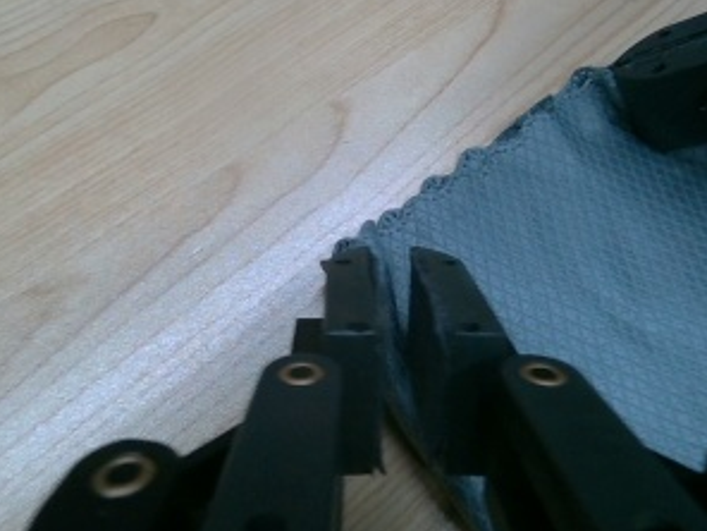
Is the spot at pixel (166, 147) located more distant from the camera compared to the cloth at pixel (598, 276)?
yes
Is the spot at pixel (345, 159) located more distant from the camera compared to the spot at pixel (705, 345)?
yes
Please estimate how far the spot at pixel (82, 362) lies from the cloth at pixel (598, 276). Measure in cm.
Straight line: 10.7 cm.
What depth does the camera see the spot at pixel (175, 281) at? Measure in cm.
11.4 cm.
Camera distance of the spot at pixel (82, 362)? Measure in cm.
Roughly 10.5 cm from the viewpoint.
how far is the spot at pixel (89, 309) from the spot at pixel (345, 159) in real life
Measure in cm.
roughly 6.9 cm
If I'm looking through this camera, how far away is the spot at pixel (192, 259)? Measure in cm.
Depth: 11.6 cm.
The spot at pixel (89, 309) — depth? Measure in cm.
Roughly 10.9 cm from the viewpoint.
